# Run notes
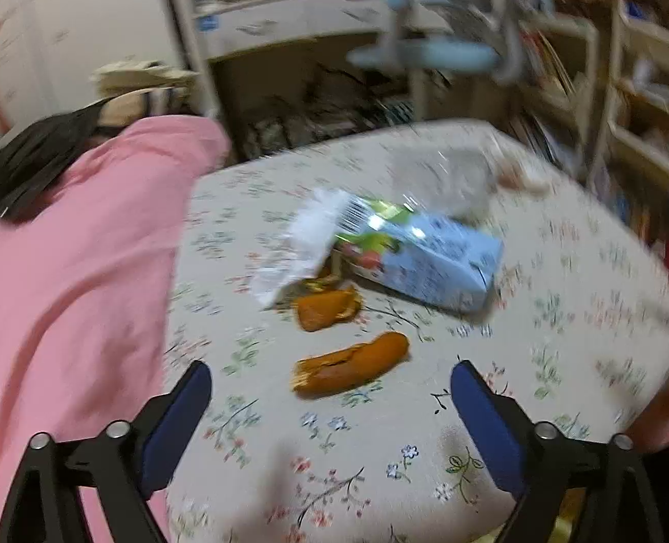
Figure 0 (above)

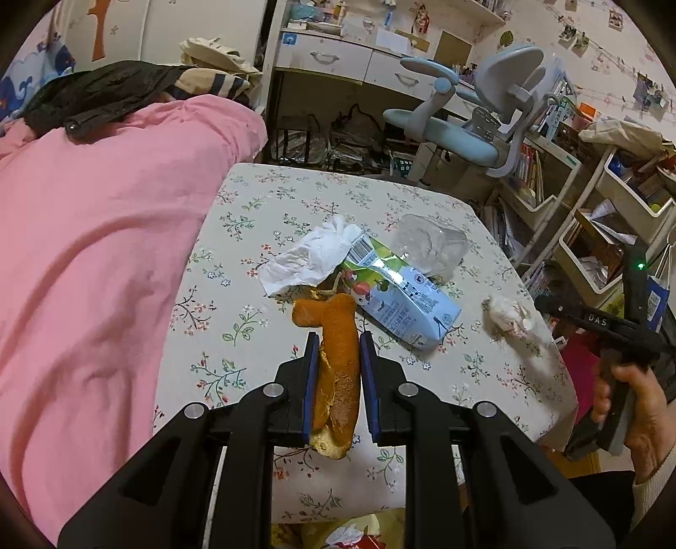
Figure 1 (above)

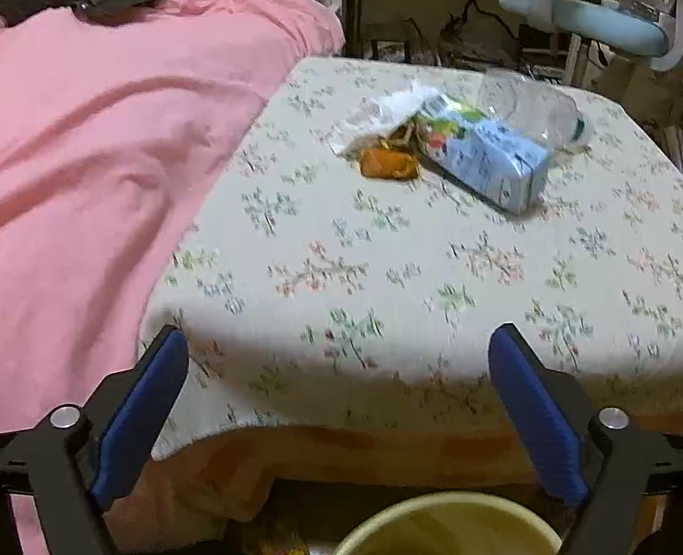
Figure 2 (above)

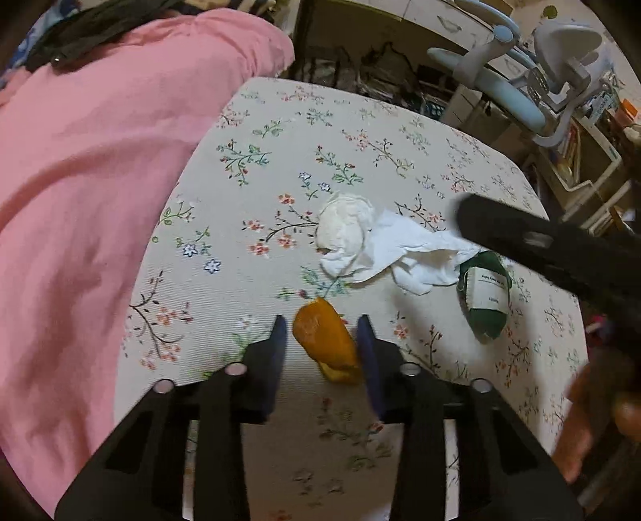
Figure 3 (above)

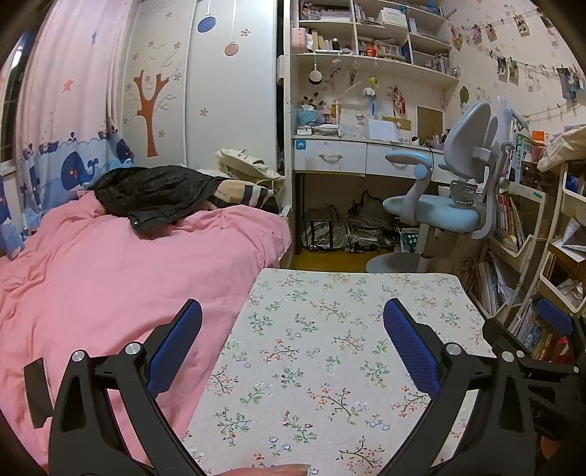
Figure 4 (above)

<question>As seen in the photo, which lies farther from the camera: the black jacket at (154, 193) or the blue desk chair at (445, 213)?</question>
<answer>The black jacket</answer>
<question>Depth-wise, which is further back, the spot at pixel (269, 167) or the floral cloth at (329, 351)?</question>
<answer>The spot at pixel (269, 167)</answer>
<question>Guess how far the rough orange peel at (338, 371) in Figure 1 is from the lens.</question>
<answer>Approximately 9.7 cm</answer>
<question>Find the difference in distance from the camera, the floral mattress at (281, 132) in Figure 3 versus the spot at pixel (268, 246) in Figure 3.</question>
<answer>Approximately 5.7 cm</answer>
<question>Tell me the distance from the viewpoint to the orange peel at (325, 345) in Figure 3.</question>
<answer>Approximately 11.7 cm</answer>
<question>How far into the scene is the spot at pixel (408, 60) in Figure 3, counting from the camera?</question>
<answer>Approximately 109.0 cm</answer>
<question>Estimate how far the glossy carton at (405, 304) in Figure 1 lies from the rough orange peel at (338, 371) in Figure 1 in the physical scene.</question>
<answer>Approximately 14.6 cm</answer>
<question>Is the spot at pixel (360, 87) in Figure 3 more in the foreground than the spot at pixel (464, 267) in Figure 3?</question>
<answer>No</answer>
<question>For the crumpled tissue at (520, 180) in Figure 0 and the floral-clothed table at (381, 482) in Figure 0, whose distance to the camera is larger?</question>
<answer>The crumpled tissue</answer>
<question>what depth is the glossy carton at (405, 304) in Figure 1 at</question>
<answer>Approximately 22.8 cm</answer>
